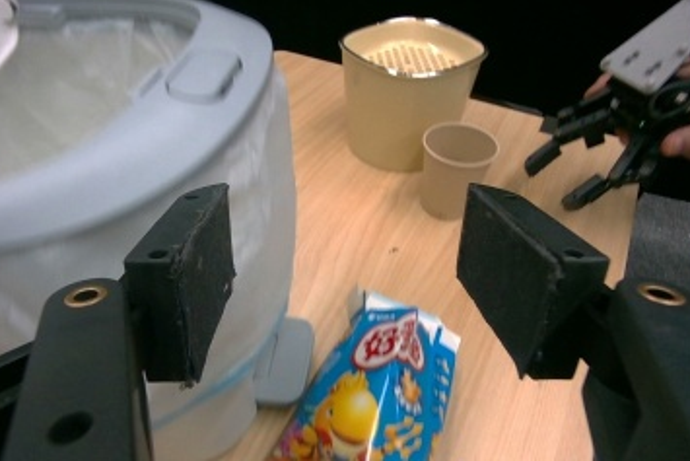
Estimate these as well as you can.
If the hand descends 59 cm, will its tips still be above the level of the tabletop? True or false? false
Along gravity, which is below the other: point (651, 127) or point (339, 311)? It's point (339, 311).
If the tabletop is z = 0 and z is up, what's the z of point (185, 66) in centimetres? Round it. It's 25 cm up.
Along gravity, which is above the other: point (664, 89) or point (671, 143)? It's point (664, 89).
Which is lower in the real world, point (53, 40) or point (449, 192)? It's point (449, 192).
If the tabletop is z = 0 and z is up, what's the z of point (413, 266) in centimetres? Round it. Its height is 0 cm.
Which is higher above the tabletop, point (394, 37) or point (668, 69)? Point (668, 69) is higher.
